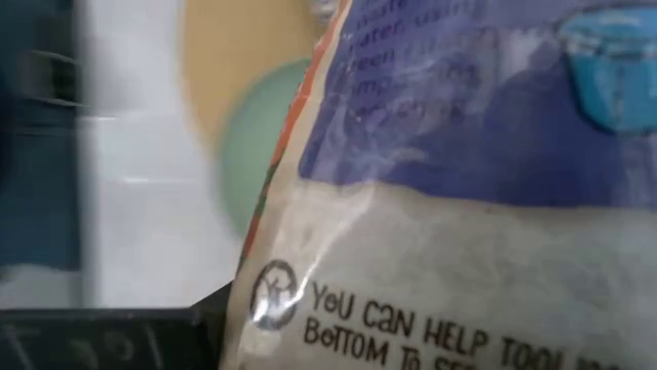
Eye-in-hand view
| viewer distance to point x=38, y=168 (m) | 0.33 |
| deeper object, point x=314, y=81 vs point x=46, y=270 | point x=46, y=270 |
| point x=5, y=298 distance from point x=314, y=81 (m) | 0.44 |
